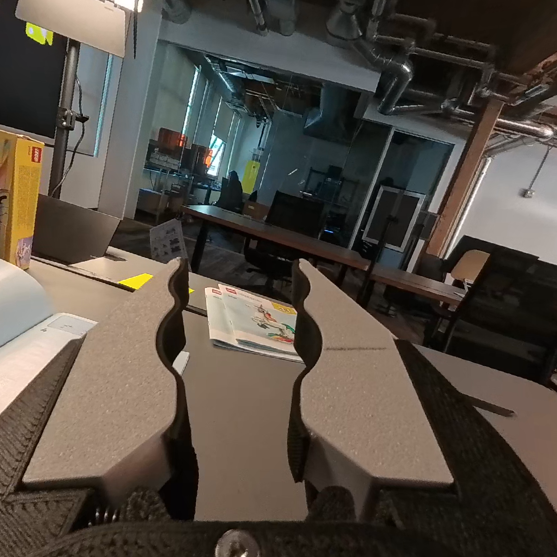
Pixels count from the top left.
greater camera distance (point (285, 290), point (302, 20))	point (302, 20)
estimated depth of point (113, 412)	7.0 cm
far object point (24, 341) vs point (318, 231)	point (318, 231)
